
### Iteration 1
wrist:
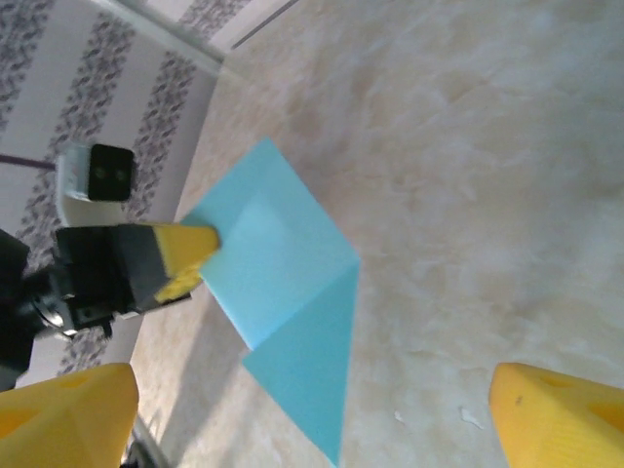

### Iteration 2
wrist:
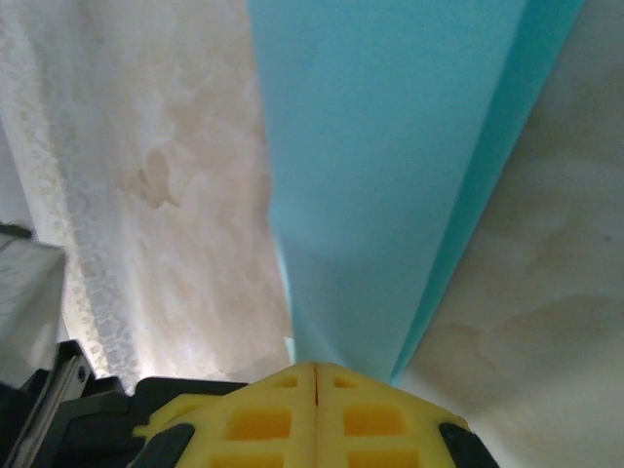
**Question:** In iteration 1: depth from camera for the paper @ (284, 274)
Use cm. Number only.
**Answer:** 24.0

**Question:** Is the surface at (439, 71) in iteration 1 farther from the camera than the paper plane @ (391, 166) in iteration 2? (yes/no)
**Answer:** yes

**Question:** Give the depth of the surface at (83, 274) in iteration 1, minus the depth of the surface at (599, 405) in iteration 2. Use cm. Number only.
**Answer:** 18.0

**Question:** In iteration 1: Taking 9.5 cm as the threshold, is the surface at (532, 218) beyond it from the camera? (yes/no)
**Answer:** yes

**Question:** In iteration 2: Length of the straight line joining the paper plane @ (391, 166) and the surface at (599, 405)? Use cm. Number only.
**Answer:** 5.7

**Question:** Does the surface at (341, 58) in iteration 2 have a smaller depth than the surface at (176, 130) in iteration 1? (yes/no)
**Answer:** yes

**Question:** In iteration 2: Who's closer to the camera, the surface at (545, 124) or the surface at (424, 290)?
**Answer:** surface at (545, 124)

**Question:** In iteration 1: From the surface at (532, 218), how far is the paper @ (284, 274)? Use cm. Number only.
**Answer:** 15.8

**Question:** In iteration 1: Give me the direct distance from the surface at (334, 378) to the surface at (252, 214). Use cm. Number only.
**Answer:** 11.4

